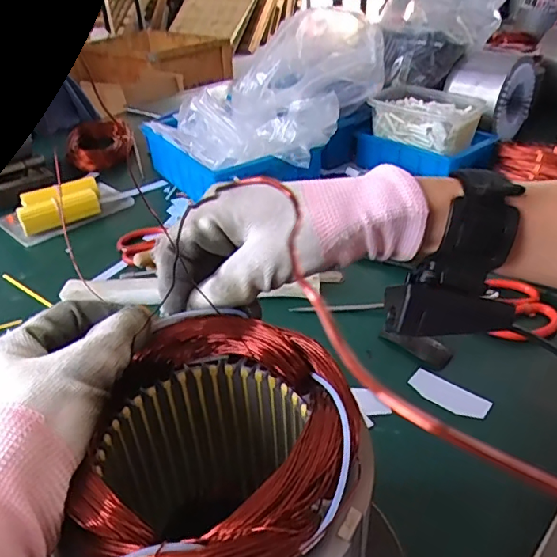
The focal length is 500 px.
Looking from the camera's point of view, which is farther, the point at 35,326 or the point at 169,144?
the point at 169,144

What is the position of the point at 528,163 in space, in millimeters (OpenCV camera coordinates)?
(352, -162, 711)

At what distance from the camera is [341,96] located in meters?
0.81

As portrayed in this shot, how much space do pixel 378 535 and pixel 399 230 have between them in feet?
0.68

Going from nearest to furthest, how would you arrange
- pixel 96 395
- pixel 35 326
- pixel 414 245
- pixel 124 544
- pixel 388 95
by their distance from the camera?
pixel 124 544 < pixel 96 395 < pixel 35 326 < pixel 414 245 < pixel 388 95

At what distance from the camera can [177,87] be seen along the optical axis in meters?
2.28

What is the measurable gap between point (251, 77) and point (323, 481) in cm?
69.1

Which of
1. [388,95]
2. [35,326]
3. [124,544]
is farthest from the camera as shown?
[388,95]

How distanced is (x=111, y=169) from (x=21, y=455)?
0.85 m

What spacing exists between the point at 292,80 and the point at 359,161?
0.623 ft

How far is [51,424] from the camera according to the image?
19.3 centimetres

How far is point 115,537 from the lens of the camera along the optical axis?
0.18 meters

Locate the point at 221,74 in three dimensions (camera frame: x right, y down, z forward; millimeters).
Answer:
(-306, -1087, 2688)

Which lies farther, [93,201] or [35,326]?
[93,201]

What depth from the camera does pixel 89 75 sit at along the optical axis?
2596 mm

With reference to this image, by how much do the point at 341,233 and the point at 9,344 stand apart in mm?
166

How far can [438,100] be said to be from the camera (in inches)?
32.17

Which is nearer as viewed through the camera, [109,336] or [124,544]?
[124,544]

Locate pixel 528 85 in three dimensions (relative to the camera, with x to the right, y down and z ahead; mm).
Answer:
(434, -336, 874)

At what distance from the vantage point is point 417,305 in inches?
11.11

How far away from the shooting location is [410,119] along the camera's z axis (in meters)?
0.77

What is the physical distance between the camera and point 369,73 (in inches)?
29.60

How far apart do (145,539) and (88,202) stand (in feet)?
2.08
